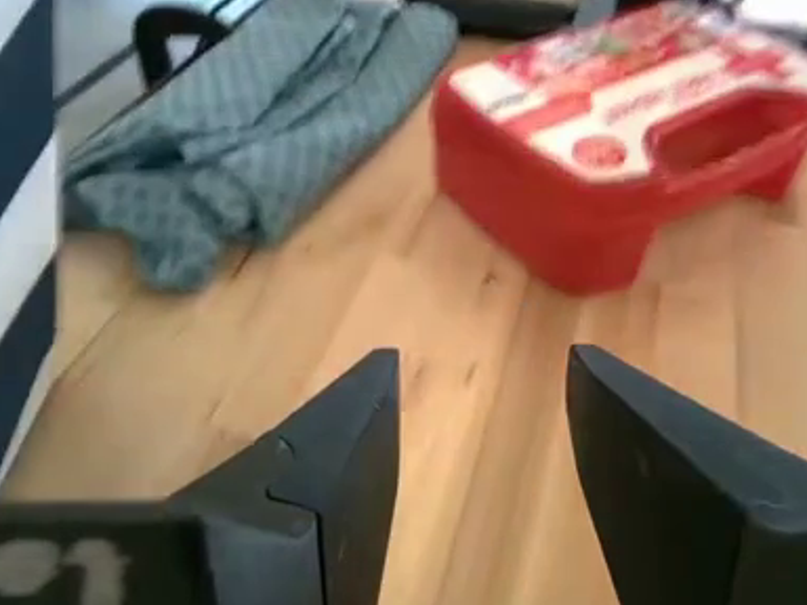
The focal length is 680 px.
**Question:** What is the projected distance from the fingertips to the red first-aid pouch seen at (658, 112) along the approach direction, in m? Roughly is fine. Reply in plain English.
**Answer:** Ignoring sideways offset, the red first-aid pouch seen at (658, 112) is ahead of the fingertips along the gripper's pointing direction by 0.32 m.

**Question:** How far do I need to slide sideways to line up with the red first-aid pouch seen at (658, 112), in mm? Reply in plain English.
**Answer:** The side offset from the fingertips to the red first-aid pouch seen at (658, 112) works out to 129 mm to the right.

